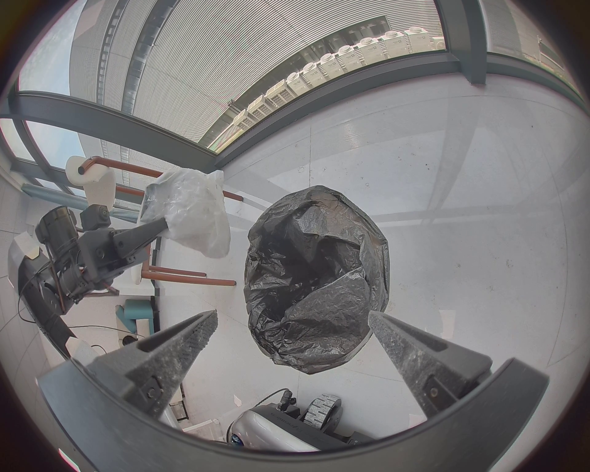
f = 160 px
**Question:** Please tell me the depth of the point at <367, 304> as seen from the camera.
**Answer:** 0.15m

**Question:** Please tell me the depth of the point at <175, 289> as seen from the camera.
**Answer:** 1.39m

**Question:** Please tell me the depth of the point at <305, 106> as seen from the camera.
**Answer:** 0.55m

**Question:** Please tell me the depth of the point at <354, 366> as seen from the camera.
**Answer:** 0.34m

**Question:** Please tell me the depth of the point at <301, 137> as seen from the camera.
**Answer:** 0.60m

**Question:** Please tell me the depth of the point at <256, 129> as seen from the camera.
**Answer:** 0.73m

**Question:** Say the depth of the point at <382, 247>.
**Answer:** 0.18m

**Question:** What's the spatial distance between the point at <382, 247> and the point at <175, 289>?
**Answer:** 1.88m

